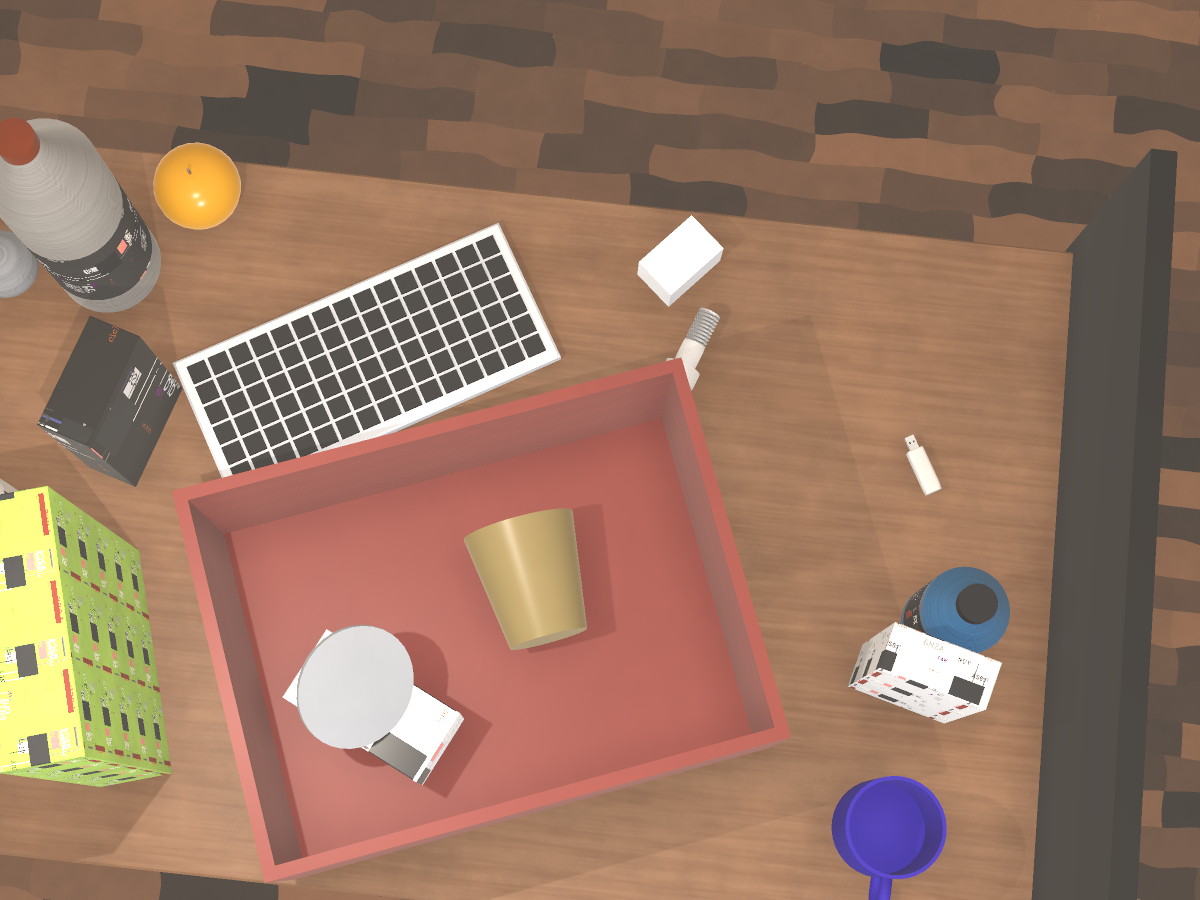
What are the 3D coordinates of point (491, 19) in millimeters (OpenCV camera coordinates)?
(-139, -551, 2585)

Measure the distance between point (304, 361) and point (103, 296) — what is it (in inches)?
6.83

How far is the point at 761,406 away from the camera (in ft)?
5.645

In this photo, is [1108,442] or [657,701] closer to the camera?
[1108,442]

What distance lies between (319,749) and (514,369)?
1.164 feet

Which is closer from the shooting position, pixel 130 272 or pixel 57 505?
pixel 57 505

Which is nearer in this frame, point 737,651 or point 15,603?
point 15,603

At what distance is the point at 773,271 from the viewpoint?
174.4 centimetres

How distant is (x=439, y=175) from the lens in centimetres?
254.3

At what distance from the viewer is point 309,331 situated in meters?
1.709

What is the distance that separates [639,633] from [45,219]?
578 millimetres

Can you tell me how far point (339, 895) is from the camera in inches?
93.27

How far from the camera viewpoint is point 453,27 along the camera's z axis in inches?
101.64

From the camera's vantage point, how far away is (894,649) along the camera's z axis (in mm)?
1512

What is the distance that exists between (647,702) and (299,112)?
1.170m

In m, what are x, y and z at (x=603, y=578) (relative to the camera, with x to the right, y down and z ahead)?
(0.003, 0.107, 1.686)

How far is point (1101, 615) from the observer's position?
1520mm

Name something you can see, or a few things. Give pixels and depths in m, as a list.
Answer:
- coaster (354, 686): 1.556 m
- bottle (75, 215): 1.499 m
